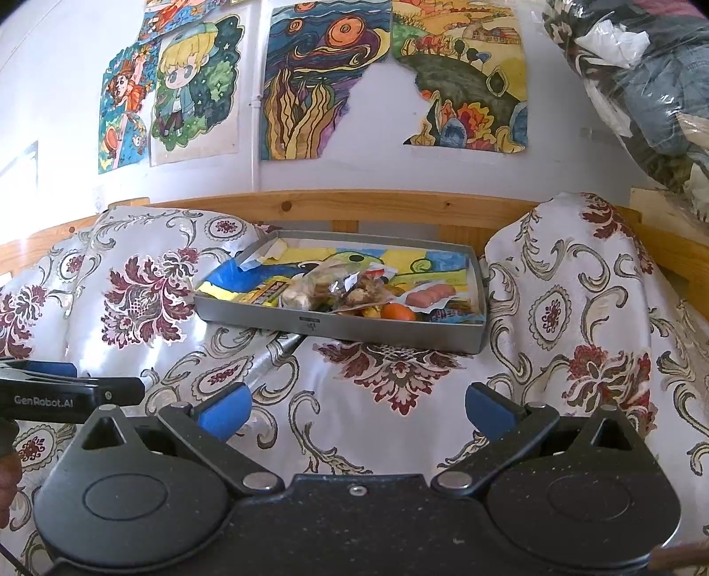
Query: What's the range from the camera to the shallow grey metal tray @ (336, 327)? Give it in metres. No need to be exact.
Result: The shallow grey metal tray @ (336, 327) sits about 0.35m away.
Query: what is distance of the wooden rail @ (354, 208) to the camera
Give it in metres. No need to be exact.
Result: Depth: 0.56m.
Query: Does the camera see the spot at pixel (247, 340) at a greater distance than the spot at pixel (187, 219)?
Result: no
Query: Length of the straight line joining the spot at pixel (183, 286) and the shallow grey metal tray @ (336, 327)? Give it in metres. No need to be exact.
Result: Estimated: 0.23m.
